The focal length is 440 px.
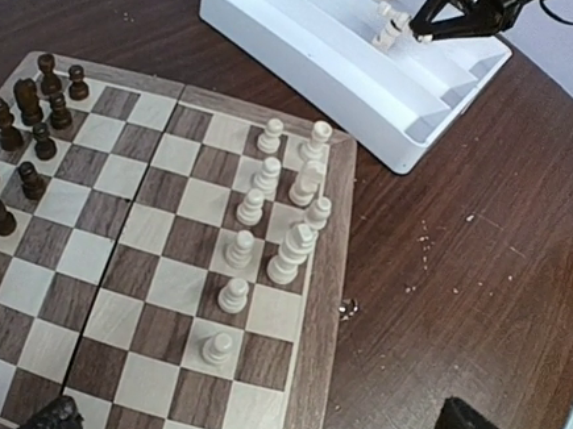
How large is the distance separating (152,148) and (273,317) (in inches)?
5.59

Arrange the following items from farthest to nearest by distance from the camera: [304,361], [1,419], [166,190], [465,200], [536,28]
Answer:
[536,28] → [465,200] → [166,190] → [304,361] → [1,419]

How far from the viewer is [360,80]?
0.42 metres

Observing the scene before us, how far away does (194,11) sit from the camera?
0.43 metres

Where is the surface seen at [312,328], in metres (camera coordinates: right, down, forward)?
(0.016, 0.069, 0.262)

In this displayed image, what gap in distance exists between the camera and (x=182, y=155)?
29.9 cm

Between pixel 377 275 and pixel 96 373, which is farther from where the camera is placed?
pixel 377 275

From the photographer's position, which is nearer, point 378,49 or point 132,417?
point 132,417

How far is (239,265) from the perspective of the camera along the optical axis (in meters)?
0.27

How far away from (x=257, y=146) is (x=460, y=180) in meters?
0.20

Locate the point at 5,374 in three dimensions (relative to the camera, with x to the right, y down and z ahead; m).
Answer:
(-0.151, 0.089, 0.198)

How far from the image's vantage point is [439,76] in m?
0.46

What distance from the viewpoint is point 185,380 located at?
0.740 ft

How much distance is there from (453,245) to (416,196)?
0.05m

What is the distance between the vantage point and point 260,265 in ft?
0.90

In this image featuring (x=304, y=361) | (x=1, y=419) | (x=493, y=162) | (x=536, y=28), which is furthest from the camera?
(x=536, y=28)

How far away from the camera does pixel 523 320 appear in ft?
1.09

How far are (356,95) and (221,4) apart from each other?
6.33 inches

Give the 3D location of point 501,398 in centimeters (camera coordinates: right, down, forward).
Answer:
(16.4, 13.9, 29.2)

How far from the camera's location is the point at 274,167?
282mm

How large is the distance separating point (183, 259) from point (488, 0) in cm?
32.2

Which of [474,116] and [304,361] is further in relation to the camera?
[474,116]

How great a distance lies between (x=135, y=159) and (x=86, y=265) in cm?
8.3
